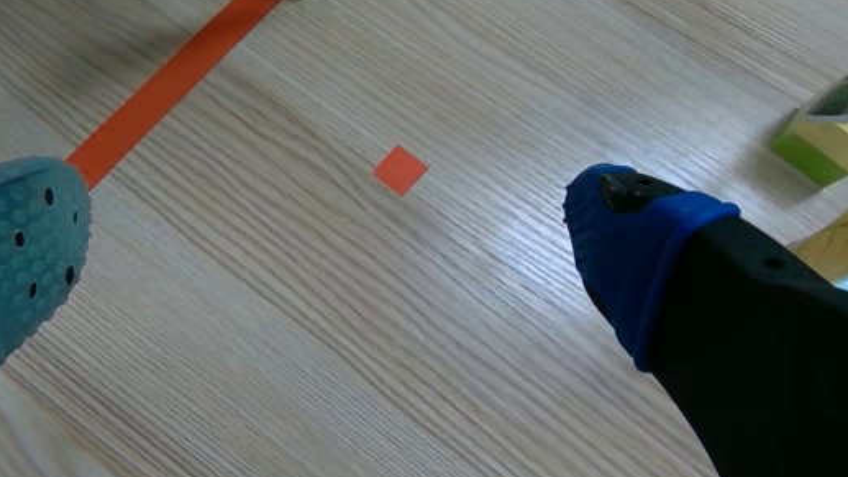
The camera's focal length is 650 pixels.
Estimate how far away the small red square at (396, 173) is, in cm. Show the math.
Real span ≈ 2.1 cm
Endpoints: (387, 186), (413, 154)
Span in pixels = √((413 - 387)² + (186 - 154)²) = 41 px
Depth = focal length × real span / span in pixels = 650 × 2.1 / 41 = 33.3 cm
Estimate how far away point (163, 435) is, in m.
0.263
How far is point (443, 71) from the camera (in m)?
0.341
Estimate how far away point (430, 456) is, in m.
0.270
